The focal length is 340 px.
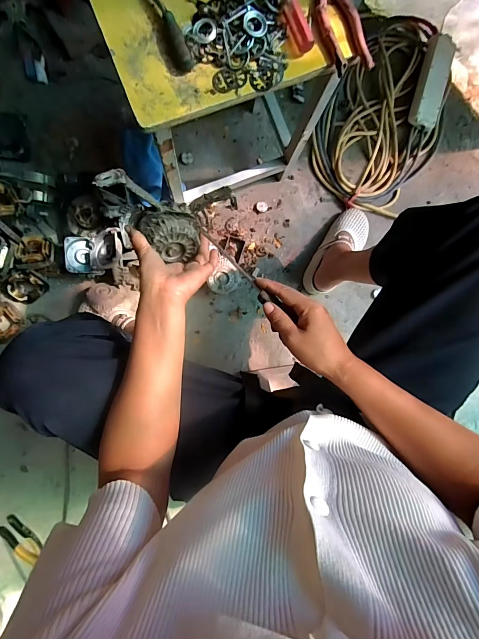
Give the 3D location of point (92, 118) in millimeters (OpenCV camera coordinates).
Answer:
(-370, -505, 851)

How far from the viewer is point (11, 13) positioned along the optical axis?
2.669ft

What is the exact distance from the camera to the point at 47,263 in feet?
2.60

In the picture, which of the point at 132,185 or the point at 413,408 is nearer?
the point at 413,408

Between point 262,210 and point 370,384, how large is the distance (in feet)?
2.06

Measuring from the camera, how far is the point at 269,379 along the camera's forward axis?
0.85m

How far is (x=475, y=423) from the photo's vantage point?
35.97 inches

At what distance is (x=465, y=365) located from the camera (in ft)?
1.51

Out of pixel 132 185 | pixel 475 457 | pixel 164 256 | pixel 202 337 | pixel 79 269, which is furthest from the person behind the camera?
pixel 202 337

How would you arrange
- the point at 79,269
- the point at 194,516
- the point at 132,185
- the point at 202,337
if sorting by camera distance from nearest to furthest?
the point at 194,516 → the point at 132,185 → the point at 79,269 → the point at 202,337

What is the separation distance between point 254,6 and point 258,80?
0.09 metres

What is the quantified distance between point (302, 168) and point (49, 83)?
67.8 cm

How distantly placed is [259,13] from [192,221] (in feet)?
0.91

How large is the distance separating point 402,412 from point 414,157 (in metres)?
0.82

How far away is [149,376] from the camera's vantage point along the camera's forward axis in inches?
15.37

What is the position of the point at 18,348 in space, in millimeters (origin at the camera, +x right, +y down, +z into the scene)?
(-260, 34, 397)

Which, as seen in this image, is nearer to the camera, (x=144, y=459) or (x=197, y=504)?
(x=197, y=504)

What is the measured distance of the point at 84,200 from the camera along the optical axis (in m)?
0.84

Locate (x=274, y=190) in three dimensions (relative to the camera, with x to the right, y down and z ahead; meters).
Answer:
(0.092, -0.342, 0.900)

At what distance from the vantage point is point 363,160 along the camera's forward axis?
917 millimetres

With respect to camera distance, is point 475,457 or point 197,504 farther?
point 475,457

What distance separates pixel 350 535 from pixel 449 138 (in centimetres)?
105.9

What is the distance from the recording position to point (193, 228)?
1.567 ft
